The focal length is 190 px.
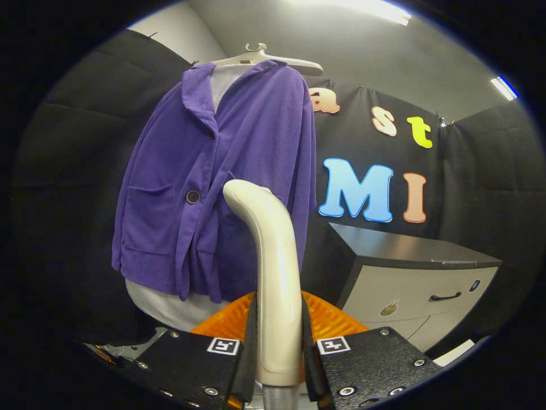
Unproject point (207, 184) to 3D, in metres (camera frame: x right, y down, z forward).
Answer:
(-0.098, -0.035, 0.269)

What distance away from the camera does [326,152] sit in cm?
81.1

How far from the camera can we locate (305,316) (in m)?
0.096

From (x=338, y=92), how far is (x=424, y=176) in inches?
29.09

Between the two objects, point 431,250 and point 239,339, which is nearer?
point 239,339

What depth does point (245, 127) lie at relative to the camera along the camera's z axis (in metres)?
0.285

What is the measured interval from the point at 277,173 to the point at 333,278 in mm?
230

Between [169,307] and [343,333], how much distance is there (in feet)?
1.091

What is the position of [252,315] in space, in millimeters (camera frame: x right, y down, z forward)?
(-13, 79, 97)

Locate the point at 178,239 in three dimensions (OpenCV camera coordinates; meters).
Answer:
(-0.139, 0.056, 0.244)

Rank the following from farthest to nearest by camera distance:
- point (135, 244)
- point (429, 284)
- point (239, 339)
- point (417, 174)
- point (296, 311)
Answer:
point (417, 174) > point (135, 244) > point (429, 284) > point (296, 311) > point (239, 339)

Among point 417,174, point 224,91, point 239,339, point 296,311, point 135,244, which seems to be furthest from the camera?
point 417,174

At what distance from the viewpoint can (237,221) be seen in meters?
0.270

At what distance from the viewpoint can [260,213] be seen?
0.484 ft

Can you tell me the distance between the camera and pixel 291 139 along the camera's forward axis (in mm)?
299

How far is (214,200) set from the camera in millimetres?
266

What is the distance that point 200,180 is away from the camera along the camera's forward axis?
0.270 m

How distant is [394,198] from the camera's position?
749 millimetres

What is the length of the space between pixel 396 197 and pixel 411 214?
0.420ft

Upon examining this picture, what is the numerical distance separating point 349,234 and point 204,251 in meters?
0.297

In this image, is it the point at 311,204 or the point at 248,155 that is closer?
the point at 248,155

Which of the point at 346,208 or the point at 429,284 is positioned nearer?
the point at 429,284

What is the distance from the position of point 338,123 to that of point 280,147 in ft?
2.393
